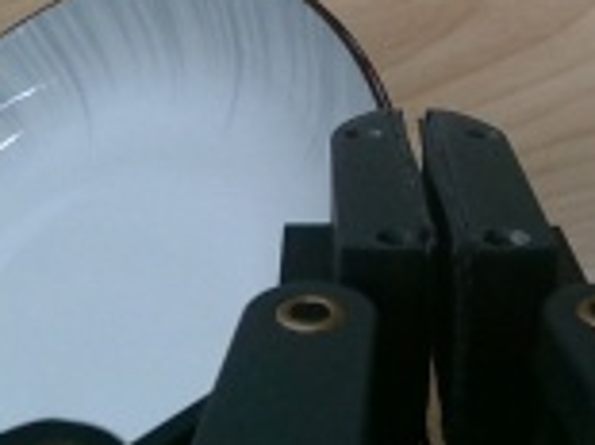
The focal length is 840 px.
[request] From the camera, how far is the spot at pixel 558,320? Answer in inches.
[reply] About 2.8 inches.
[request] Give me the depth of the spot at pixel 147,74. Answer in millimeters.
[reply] About 205 millimeters.
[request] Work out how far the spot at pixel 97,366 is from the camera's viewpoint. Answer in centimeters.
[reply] About 19.4 centimeters.
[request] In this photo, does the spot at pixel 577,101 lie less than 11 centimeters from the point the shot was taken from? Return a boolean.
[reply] False
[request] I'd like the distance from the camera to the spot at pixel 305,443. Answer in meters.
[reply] About 0.059 meters.
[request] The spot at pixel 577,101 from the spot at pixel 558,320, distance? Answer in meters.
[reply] About 0.133 meters.
